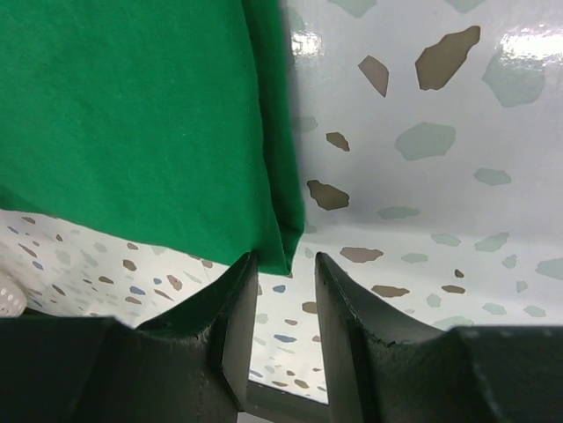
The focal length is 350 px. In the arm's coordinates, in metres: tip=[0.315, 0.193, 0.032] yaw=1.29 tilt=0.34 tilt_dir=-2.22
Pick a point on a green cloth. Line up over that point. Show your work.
Green cloth: at (145, 131)
Spot straight below the gripper: (292, 243)
Offset right in the image ≈ -0.059 m
Offset up in the image ≈ 0.047 m
Image right, in the arm's axes = (cos(yaw), sin(yaw)) = (cos(1.29), sin(1.29)) = (0.277, 0.961)
Image up, in the arm's axes = (-sin(yaw), cos(yaw)) = (-0.961, 0.277)
Move = offset right * image right + offset up * image up = -0.059 * (0.277, 0.961) + 0.047 * (-0.961, 0.277) = (-0.062, -0.044) m
Goal = tip + move = (0.315, 0.193) + (-0.062, -0.044) = (0.253, 0.149) m
Distance to move = sqrt((-0.062)^2 + (-0.044)^2) = 0.076 m
Lined up to begin with (within 0.02 m)? 0.076 >= 0.02, so no
